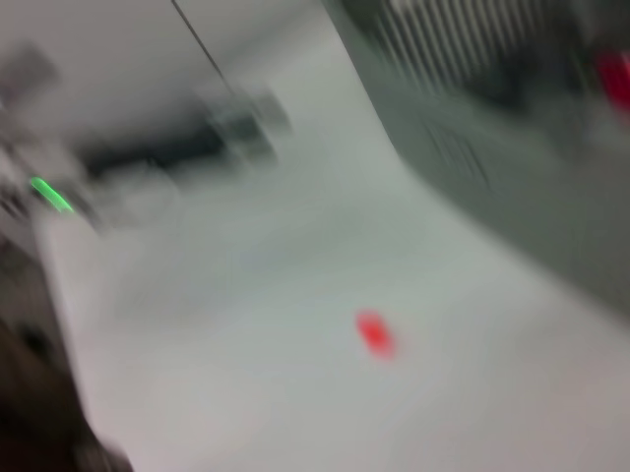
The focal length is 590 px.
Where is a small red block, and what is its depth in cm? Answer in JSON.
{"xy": [374, 335], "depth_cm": 40.6}
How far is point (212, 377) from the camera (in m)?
0.443
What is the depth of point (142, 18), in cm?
80.7
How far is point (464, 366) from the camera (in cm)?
36.8
